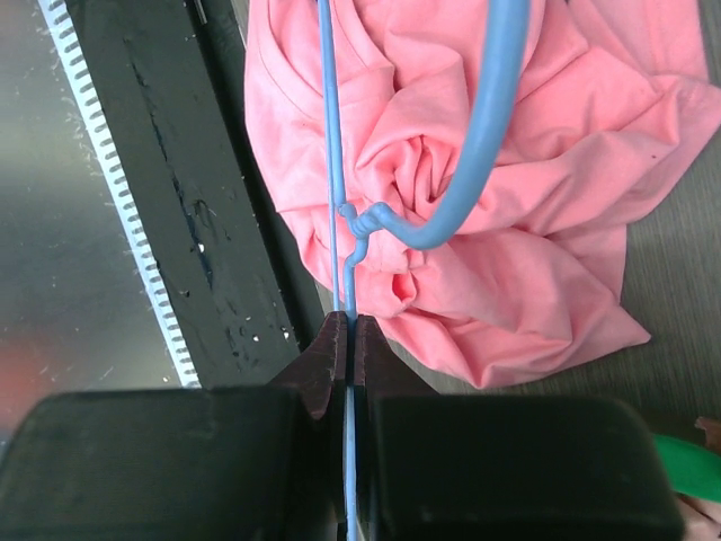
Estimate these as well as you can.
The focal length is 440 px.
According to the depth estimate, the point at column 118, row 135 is 356 mm from the camera.
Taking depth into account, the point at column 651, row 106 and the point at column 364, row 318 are 215 mm apart.
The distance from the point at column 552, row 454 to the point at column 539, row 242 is 239 mm.
